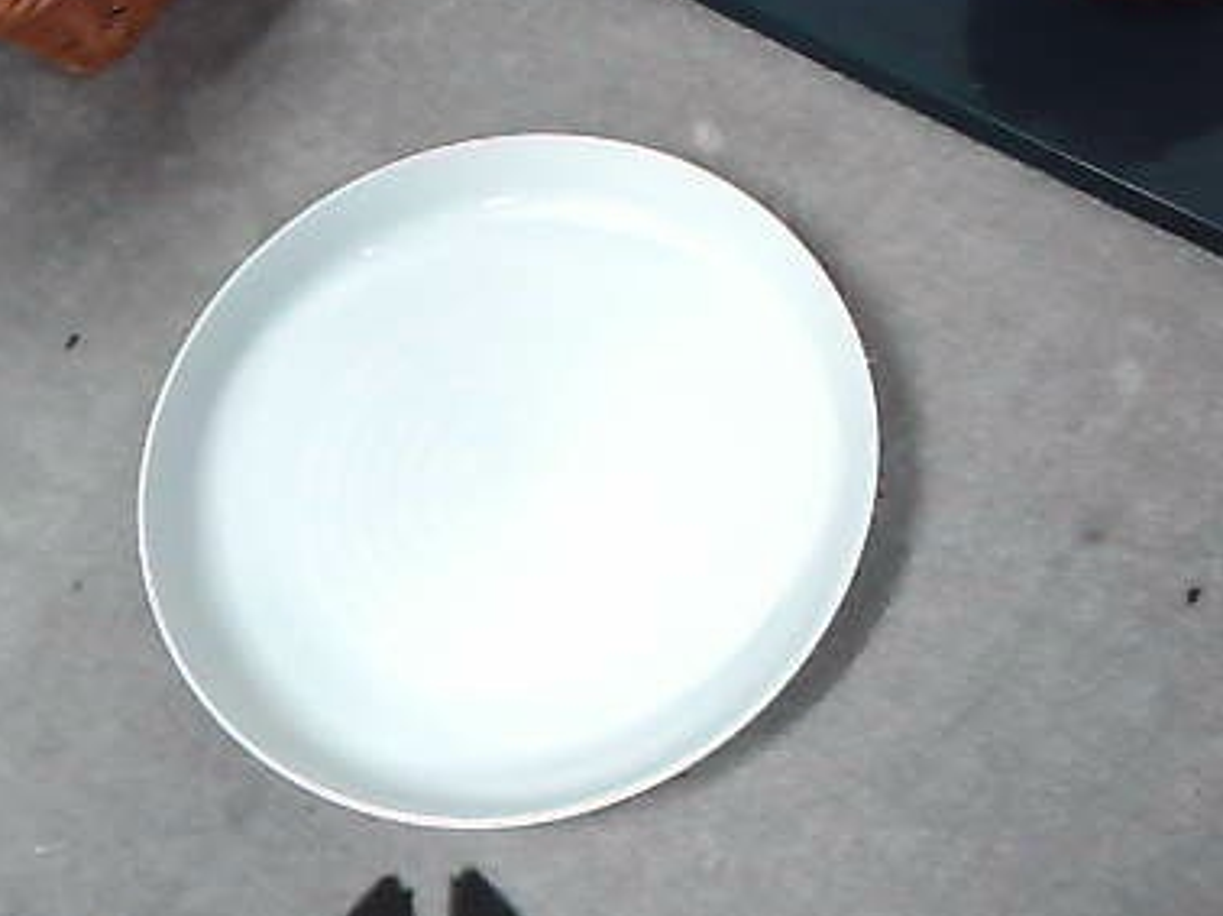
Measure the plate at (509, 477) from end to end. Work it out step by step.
True span ≈ 18.4 cm
Edges: (143, 482), (875, 482)
Apparent span = 875 − 143 = 732 px
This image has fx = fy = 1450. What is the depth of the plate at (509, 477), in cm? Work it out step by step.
Distance from the camera = focal length × true span / apparent span = 1450 × 18.4 / 732 = 36.4 cm
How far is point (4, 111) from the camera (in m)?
0.46
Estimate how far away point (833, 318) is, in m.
0.35
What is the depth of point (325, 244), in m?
0.40
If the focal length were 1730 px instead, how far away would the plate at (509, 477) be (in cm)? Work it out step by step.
Distance from the camera = focal length × true span / apparent span = 1730 × 18.4 / 732 = 43.5 cm
